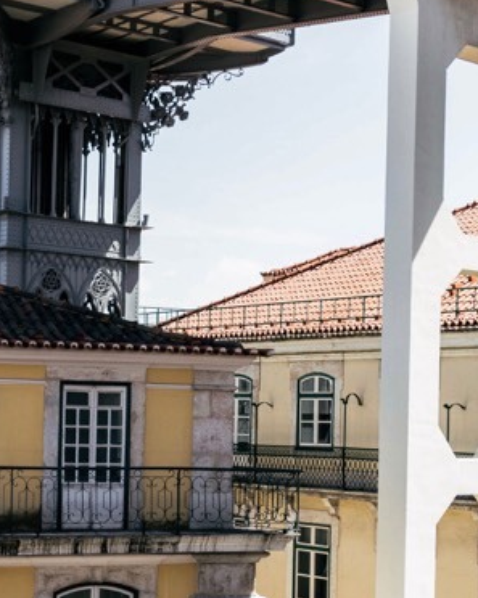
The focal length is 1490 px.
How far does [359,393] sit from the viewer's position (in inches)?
1244

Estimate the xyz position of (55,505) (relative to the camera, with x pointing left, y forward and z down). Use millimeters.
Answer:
(2725, 22332, 3051)

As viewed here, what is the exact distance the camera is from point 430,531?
65.2 feet

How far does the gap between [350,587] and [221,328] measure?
7.60 m

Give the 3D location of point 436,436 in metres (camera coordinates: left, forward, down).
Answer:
(-2.59, 19.98, 1.79)

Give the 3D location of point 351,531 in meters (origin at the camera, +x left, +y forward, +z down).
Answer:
(-2.28, 31.07, 4.70)

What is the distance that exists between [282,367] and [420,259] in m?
14.4

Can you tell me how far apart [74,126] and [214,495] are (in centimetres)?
1030

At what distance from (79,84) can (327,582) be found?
11.5 m

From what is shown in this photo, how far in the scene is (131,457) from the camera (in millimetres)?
22949

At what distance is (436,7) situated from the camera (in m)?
20.2

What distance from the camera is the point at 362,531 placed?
30808 mm

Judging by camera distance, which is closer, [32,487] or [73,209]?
[32,487]

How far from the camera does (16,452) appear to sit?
22.3 m

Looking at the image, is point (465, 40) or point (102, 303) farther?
point (102, 303)

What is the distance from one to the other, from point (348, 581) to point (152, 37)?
38.5 ft

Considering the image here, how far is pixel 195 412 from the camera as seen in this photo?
926 inches

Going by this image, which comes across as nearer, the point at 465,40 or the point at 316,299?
the point at 465,40

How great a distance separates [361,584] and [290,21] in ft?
38.0

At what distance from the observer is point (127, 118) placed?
3126 centimetres

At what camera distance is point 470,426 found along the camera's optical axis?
95.9 feet
